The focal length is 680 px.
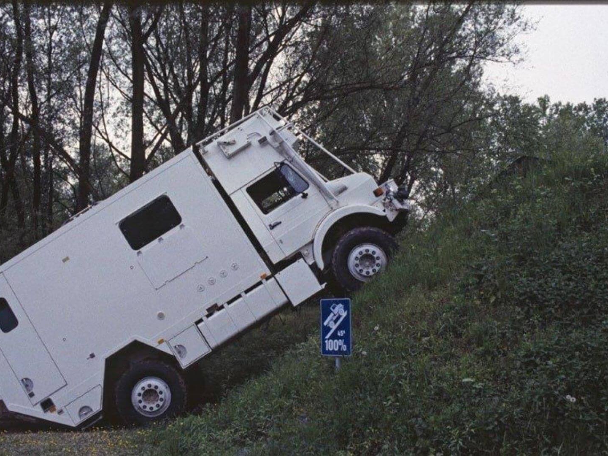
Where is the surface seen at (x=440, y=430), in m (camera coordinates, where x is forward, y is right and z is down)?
(6.59, 1.32, 1.95)

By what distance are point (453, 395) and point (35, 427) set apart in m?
8.08

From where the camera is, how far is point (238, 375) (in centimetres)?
1248

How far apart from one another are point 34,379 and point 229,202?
4.08 metres

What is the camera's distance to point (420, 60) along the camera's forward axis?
1914 cm

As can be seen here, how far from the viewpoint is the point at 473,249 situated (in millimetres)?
9798

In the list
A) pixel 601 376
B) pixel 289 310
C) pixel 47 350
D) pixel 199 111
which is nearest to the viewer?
pixel 601 376

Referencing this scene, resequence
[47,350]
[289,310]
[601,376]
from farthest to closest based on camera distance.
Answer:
[289,310] > [47,350] > [601,376]

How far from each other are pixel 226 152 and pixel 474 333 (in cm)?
524

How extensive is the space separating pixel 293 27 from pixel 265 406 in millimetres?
12130

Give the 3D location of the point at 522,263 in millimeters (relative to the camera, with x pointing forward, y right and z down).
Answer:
(8952, 2862, 459)

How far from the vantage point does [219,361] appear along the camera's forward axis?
1410cm

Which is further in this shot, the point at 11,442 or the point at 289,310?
the point at 289,310

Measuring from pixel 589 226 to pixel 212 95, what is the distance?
14.3m

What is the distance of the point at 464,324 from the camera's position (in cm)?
818

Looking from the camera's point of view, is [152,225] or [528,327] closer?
[528,327]

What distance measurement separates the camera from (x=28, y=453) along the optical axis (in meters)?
8.39

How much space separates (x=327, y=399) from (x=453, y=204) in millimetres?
5795

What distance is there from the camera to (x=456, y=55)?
19178 mm

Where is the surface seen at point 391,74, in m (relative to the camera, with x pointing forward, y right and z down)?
(19.14, 2.46, -4.29)

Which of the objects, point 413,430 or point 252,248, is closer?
point 413,430

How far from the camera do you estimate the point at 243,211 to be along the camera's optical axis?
36.1 feet

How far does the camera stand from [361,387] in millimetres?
7629
